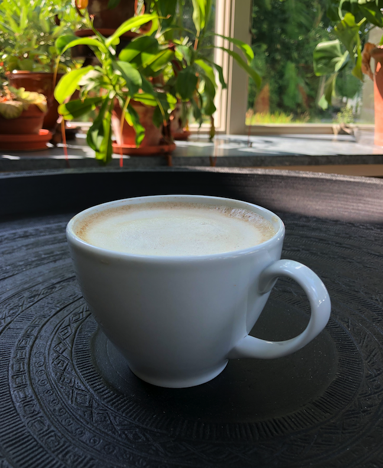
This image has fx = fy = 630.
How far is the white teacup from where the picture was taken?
About 10.4 inches.

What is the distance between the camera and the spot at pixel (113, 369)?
About 11.4 inches.

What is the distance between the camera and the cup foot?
About 11.1 inches.

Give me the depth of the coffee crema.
About 12.3 inches.

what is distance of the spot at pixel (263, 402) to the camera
About 10.5 inches.

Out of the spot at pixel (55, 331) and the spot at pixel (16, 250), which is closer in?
The spot at pixel (55, 331).

